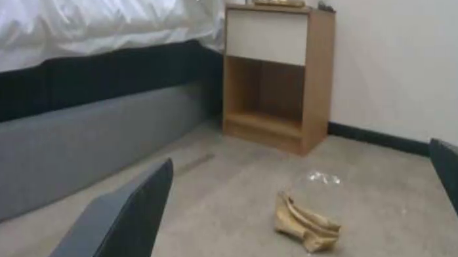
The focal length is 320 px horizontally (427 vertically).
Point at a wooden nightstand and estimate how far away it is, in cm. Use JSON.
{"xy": [280, 47], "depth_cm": 127.5}
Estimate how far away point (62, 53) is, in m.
0.834
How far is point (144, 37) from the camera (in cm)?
104.0
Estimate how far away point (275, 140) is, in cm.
136.5
